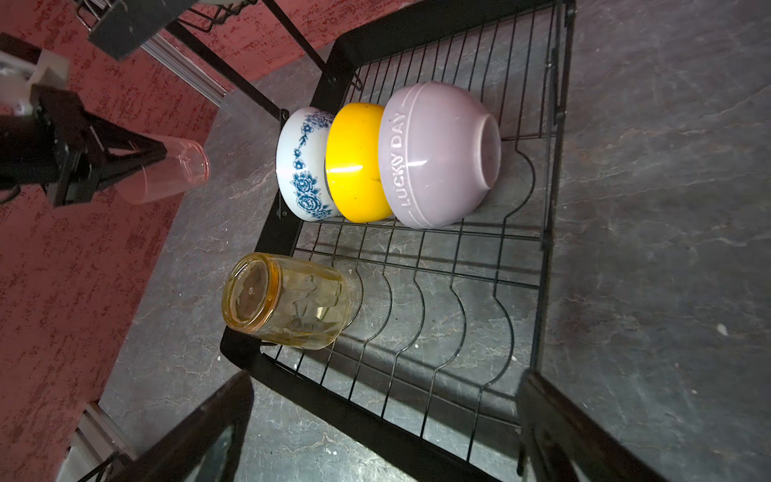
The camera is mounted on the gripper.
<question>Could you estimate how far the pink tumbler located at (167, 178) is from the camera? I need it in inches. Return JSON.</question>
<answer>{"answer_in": 13.8}</answer>
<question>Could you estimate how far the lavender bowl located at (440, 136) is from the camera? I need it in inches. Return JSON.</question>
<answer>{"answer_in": 7.2}</answer>
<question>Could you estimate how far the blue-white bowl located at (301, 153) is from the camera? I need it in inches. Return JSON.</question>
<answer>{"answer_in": 10.1}</answer>
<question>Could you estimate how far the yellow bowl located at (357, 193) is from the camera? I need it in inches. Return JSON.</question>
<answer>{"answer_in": 9.3}</answer>
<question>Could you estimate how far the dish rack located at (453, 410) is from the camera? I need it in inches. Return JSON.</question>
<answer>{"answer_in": 8.8}</answer>
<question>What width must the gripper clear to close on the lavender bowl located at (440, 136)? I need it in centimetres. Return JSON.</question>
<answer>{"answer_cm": 9.5}</answer>
